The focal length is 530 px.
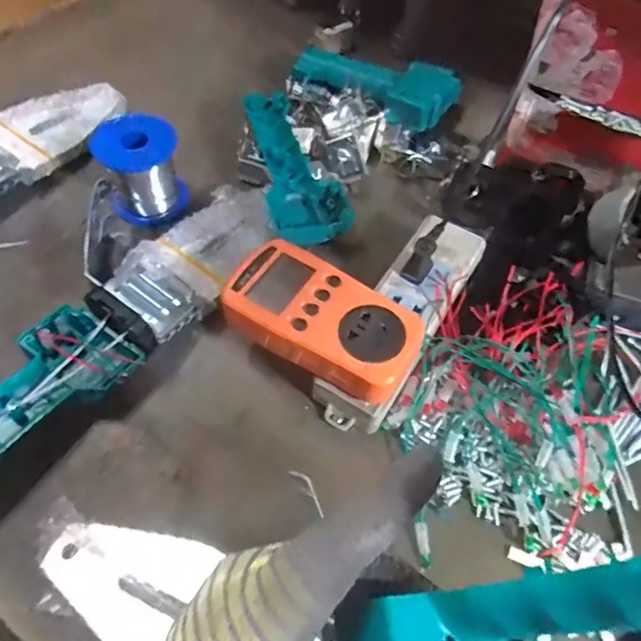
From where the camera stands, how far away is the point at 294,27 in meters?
0.611

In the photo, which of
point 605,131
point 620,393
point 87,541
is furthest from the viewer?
point 605,131

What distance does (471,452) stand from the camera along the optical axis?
35.0cm

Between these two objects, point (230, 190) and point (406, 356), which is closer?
point (406, 356)

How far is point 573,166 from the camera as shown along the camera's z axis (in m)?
0.456

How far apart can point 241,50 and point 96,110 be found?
0.576 ft

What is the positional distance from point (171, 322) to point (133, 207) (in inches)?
5.52

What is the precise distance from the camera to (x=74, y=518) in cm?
29.8

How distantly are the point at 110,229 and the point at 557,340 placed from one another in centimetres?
35.6

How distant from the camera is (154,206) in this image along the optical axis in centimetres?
44.5

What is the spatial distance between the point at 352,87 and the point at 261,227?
165 mm

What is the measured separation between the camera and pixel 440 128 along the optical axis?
507mm

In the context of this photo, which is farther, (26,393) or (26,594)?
(26,393)

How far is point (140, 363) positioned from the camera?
36.0 centimetres

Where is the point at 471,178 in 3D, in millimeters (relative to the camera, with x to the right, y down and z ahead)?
(131, -123, 456)

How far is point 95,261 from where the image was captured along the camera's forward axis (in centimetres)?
42.8

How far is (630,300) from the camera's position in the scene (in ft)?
1.352

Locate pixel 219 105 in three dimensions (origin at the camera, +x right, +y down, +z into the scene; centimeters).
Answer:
(-10.1, -21.4, 52.5)

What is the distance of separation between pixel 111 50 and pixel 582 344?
53.6 centimetres

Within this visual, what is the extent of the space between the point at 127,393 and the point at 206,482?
3.21 inches

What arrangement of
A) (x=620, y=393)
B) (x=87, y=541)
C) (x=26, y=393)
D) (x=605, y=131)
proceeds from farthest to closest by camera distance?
(x=605, y=131)
(x=620, y=393)
(x=26, y=393)
(x=87, y=541)

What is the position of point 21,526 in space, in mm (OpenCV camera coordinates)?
(-180, 124, 318)

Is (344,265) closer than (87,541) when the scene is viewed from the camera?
No
